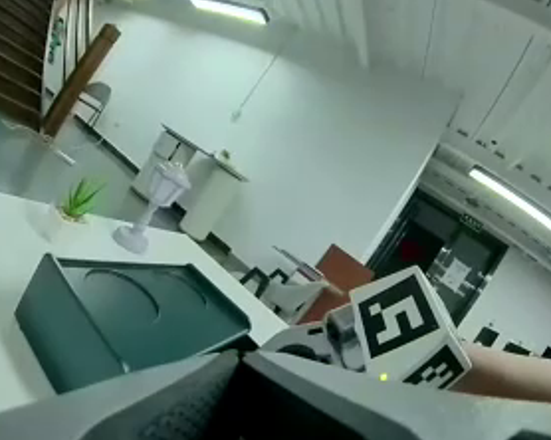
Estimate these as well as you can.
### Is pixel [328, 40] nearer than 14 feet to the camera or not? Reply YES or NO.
YES

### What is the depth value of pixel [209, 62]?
10.9 feet

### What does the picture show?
A tilted wrist-camera view of a room shows a white table with a dark green tray, a small potted plant and a lamp-shaped object, with a hand-held device bearing black-and-white markers nearby.

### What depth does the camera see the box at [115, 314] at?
0.8 feet

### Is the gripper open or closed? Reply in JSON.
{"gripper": "closed"}

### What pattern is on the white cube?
Black-and-white square marker patterns

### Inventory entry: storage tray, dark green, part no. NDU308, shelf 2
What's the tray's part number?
The tray's part number is NDU308.

